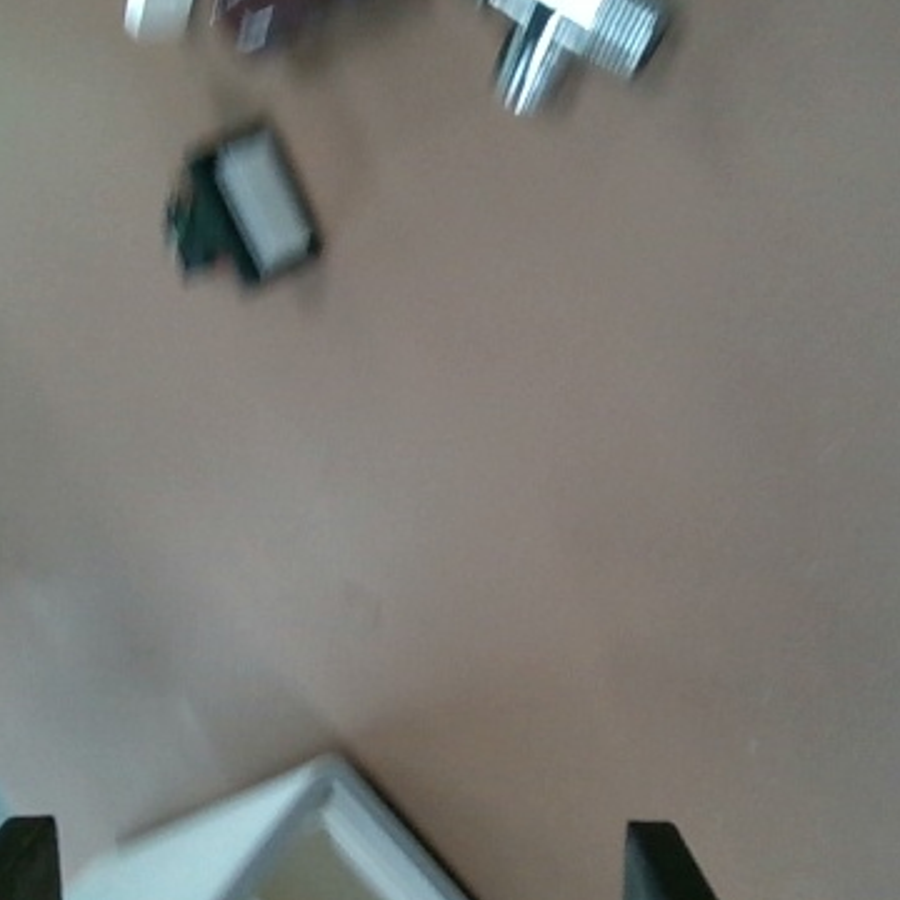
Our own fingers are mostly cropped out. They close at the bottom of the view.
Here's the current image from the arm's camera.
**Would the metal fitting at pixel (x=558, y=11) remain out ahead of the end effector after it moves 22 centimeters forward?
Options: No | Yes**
No

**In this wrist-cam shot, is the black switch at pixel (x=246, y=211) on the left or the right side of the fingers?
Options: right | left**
left

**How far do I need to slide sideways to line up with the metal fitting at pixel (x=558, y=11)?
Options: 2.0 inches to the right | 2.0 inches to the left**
2.0 inches to the right

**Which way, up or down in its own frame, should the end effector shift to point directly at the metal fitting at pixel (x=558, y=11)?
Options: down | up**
up

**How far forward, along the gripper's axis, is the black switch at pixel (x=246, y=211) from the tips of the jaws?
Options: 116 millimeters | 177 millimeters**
177 millimeters

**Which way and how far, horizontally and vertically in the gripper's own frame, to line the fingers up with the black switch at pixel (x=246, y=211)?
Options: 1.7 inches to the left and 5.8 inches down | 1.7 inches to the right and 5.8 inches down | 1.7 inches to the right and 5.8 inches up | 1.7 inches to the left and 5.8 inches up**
1.7 inches to the left and 5.8 inches up

